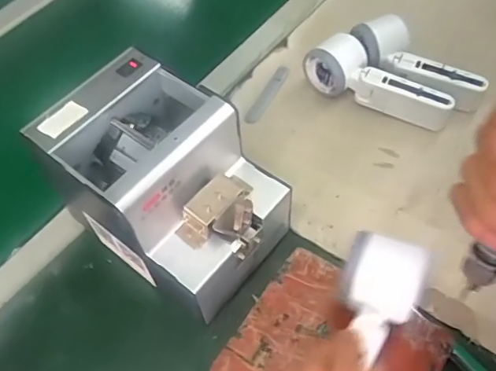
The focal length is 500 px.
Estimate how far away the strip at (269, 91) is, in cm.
59.2
